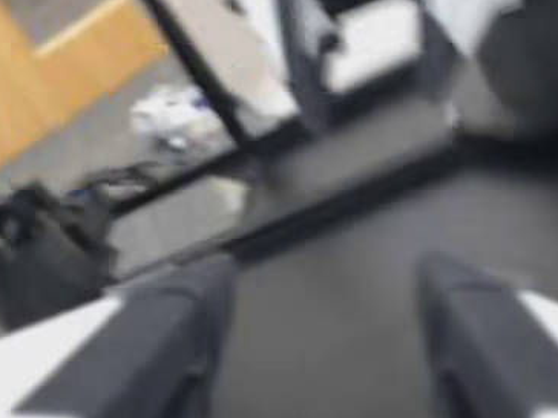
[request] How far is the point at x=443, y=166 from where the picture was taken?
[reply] Judging by eye, the point at x=443, y=166 is 0.71 m from the camera.
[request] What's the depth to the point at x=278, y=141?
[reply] Looking through the camera, the point at x=278, y=141 is about 0.89 m away.
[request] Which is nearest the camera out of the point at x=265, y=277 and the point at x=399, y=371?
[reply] Comparing the point at x=265, y=277 with the point at x=399, y=371, the nearer to the camera is the point at x=399, y=371.
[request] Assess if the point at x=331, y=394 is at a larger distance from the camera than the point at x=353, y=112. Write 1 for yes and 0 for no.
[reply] 0
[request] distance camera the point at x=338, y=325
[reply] The distance between the lens and the point at x=338, y=325 is 0.66 m.
